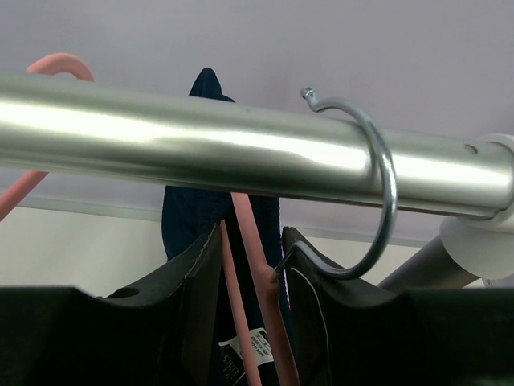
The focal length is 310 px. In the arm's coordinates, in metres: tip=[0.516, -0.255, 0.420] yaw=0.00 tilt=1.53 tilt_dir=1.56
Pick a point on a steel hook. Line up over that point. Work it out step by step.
Steel hook: pixel (385, 184)
Going straight down, the gripper lands at: (254, 236)
Offset right in the image ≈ 0.018 m
Offset up in the image ≈ -0.026 m (as if seen from straight overhead; perspective puts the point's pixel above the landing spot)
Image right, in the arm's axes = (cos(yaw), sin(yaw)) = (cos(0.00), sin(0.00)) = (1.000, 0.000)
Image up, in the arm's axes = (-sin(yaw), cos(yaw)) = (0.000, 1.000)
Move = offset right × image right + offset up × image up = 0.018 × (1.000, 0.000) + (-0.026) × (0.000, 1.000) = (0.018, -0.026) m
New position = tip + move = (0.516, -0.255) + (0.018, -0.026) = (0.534, -0.281) m
Length of the move = √(0.018² + (-0.026)²) = 0.032 m
Lined up before moving (within 0.02 m)? 0.032 ≥ 0.02, so no
